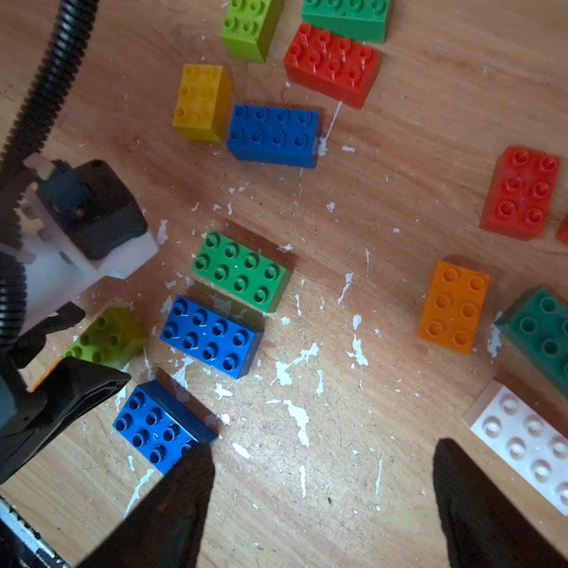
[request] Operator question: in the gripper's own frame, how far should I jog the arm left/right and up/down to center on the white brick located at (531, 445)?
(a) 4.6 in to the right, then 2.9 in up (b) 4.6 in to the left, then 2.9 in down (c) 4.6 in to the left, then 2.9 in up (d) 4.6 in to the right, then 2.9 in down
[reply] d
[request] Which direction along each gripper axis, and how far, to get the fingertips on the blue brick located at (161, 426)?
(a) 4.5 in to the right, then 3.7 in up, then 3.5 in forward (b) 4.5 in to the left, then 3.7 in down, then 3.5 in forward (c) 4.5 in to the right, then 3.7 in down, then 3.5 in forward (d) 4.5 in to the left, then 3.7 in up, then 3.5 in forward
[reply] b
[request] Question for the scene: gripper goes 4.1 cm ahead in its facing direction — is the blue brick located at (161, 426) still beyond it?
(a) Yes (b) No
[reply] a
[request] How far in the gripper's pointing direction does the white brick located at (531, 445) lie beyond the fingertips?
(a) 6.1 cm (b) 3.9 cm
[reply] a
